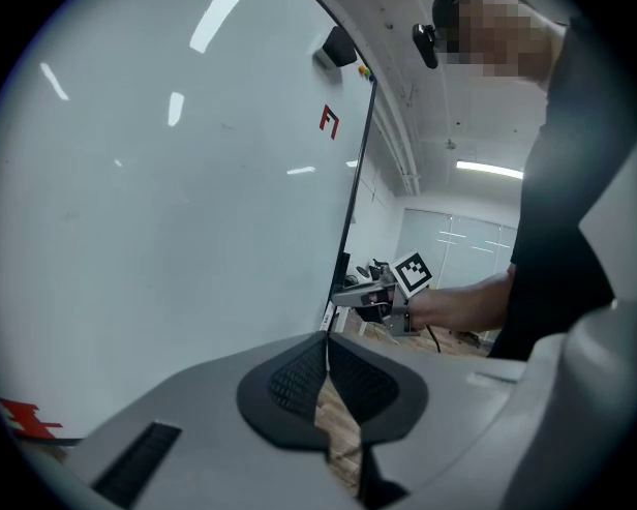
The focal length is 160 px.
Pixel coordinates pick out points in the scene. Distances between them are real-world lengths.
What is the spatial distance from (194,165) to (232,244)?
0.10 m

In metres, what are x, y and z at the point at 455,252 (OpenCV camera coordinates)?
(2.753, -0.045, 2.536)

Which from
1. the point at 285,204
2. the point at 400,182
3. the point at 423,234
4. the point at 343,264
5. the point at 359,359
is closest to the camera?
the point at 359,359

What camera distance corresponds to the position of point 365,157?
2025 mm

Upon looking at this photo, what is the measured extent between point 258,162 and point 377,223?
9.565ft

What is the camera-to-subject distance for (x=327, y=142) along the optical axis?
257mm

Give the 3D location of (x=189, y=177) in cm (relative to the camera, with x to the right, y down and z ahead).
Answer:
(-13.1, -7.9, 12.3)

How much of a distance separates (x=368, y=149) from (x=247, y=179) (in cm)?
255.0

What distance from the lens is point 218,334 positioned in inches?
7.19

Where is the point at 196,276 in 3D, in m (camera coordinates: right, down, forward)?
(-0.139, 0.025, 0.152)

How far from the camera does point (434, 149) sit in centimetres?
228.9

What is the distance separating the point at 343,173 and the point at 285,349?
0.34 meters

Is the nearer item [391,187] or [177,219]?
[177,219]

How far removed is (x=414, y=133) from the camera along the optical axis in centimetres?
190.3

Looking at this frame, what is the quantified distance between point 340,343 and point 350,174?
354 mm

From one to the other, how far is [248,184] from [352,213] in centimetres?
26.4

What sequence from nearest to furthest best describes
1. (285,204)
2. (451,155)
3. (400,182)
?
(285,204), (451,155), (400,182)

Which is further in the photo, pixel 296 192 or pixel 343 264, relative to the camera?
pixel 343 264

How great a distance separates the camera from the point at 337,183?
1.022ft

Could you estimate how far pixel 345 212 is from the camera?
14.24 inches

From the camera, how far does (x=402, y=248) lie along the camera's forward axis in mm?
3228

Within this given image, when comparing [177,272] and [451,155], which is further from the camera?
[451,155]

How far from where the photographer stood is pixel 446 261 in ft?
8.68
